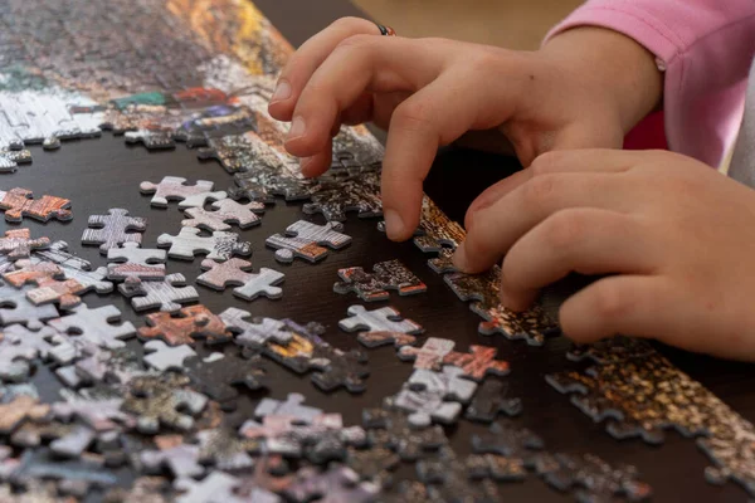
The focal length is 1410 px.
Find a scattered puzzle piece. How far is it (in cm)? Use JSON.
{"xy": [204, 244], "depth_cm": 39.6}
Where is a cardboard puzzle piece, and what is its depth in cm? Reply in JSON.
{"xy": [320, 359], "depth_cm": 35.2}
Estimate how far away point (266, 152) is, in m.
0.46
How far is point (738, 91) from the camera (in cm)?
49.7
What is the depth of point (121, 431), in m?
0.33
